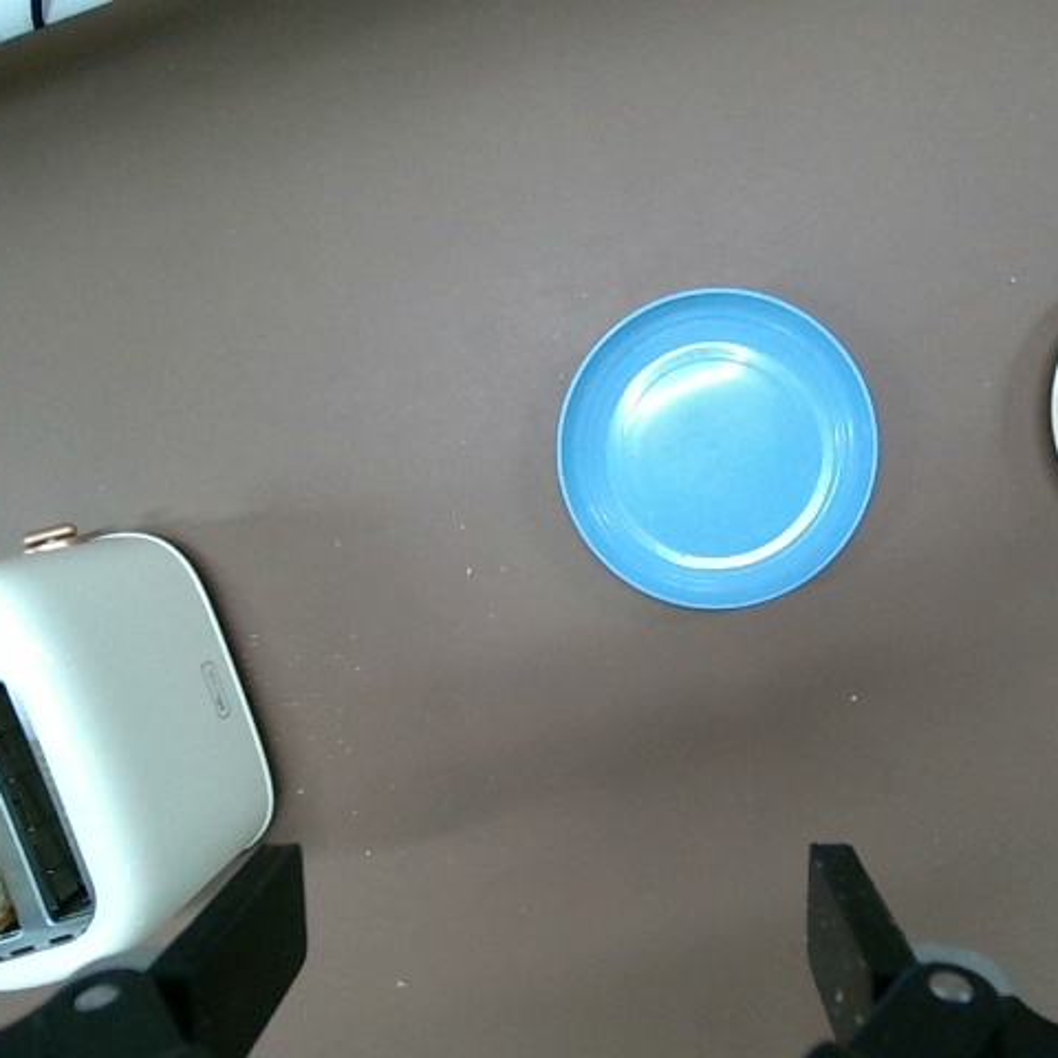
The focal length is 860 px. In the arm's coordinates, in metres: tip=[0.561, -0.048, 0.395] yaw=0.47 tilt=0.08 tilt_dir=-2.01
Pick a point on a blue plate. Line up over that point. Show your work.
Blue plate: pixel (717, 430)
Where the gripper would land: (638, 549)
Offset right in the picture ≈ 0.051 m
Offset up in the picture ≈ 0.076 m
Picture right, in the arm's axes = (cos(yaw), sin(yaw)) = (cos(0.47), sin(0.47)) = (0.892, 0.453)
Picture up, in the arm's axes = (-sin(yaw), cos(yaw)) = (-0.453, 0.892)
Move = offset right × picture right + offset up × picture up = 0.051 × (0.892, 0.453) + 0.076 × (-0.453, 0.892) = (0.011, 0.091) m
Target = tip + move = (0.561, -0.048) + (0.011, 0.091) = (0.572, 0.043) m
Length of the move = √(0.011² + 0.091²) = 0.092 m
Already lined up (within 0.02 m)? 0.092 ≥ 0.02, so no
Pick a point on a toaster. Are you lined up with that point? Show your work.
Toaster: pixel (69, 662)
Where the gripper would land: (638, 549)
Offset right in the picture ≈ -0.288 m
Offset up in the picture ≈ -0.033 m
Picture right, in the arm's axes = (cos(yaw), sin(yaw)) = (cos(0.47), sin(0.47)) = (0.892, 0.453)
Picture up, in the arm's axes = (-sin(yaw), cos(yaw)) = (-0.453, 0.892)
Move = offset right × picture right + offset up × picture up = -0.288 × (0.892, 0.453) + (-0.033) × (-0.453, 0.892) = (-0.242, -0.160) m
Target = tip + move = (0.561, -0.048) + (-0.242, -0.160) = (0.319, -0.208) m
Length of the move = √((-0.242)² + (-0.160)²) = 0.290 m
Lined up (within 0.02 m)? 0.290 ≥ 0.02, so no
